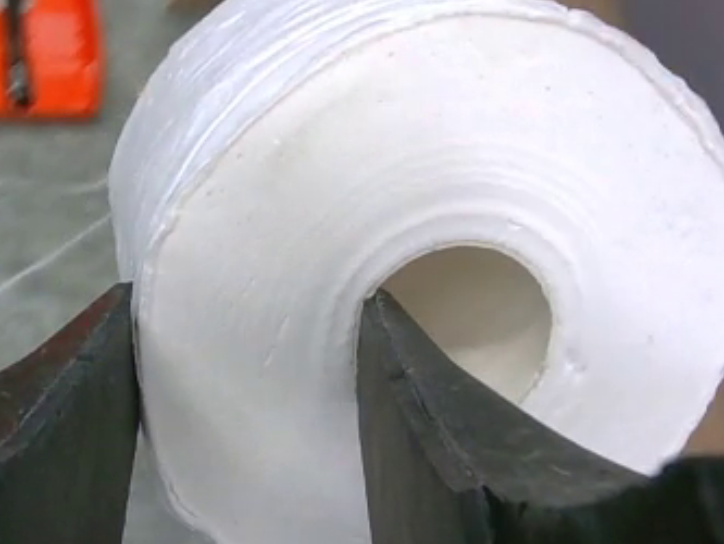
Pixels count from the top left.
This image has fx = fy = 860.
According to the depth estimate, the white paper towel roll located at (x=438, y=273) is 6.2 inches from the camera.
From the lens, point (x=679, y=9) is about 24.6 inches away.
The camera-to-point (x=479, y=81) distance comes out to 5.1 inches.
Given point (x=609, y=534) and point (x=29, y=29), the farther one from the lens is point (x=29, y=29).
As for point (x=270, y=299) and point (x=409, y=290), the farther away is point (x=409, y=290).
